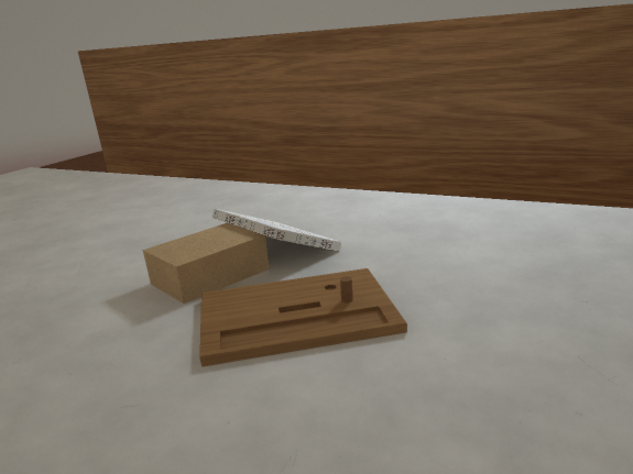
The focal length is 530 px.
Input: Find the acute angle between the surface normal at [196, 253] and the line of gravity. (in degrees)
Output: 1 degree
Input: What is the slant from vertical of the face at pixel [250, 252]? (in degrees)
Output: 0 degrees
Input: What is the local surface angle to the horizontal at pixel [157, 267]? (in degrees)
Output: 90 degrees
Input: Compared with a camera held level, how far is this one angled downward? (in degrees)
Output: 20 degrees
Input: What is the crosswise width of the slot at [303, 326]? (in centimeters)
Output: 2.9cm
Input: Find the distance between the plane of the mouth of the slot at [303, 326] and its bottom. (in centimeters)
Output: 0.4cm
